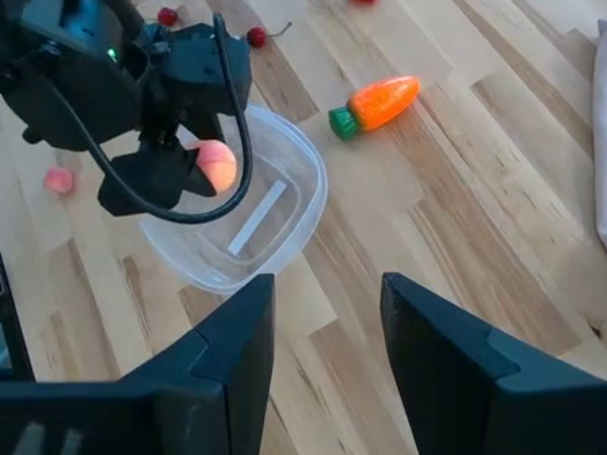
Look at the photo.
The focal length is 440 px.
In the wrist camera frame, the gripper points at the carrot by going up.
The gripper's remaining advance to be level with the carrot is 33.6 centimetres.
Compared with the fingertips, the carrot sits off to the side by 7.6 centimetres right.
